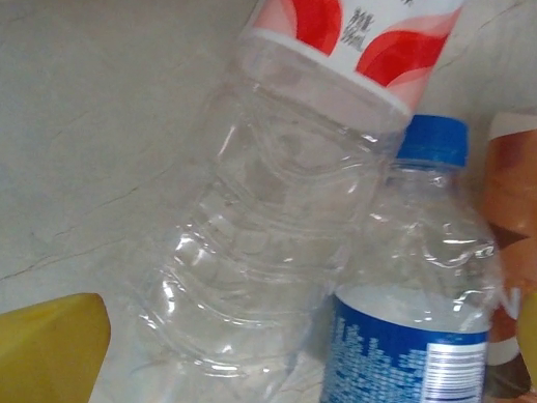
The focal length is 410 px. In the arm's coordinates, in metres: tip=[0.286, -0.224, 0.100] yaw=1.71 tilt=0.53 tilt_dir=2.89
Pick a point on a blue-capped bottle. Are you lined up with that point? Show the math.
Blue-capped bottle: at (415, 294)
Where the gripper would land: (269, 252)
Offset right in the picture ≈ 0.040 m
Offset up in the picture ≈ -0.007 m
Picture right, in the arm's axes = (cos(yaw), sin(yaw)) = (cos(1.71), sin(1.71)) = (-0.139, 0.990)
Picture up, in the arm's axes = (-sin(yaw), cos(yaw)) = (-0.990, -0.139)
Move = offset right × picture right + offset up × picture up = 0.040 × (-0.139, 0.990) + (-0.007) × (-0.990, -0.139) = (0.001, 0.041) m
Target = tip + move = (0.286, -0.224) + (0.001, 0.041) = (0.287, -0.183) m
Distance to move = √(0.001² + 0.041²) = 0.041 m
Lined up (within 0.02 m)? 0.041 ≥ 0.02, so no
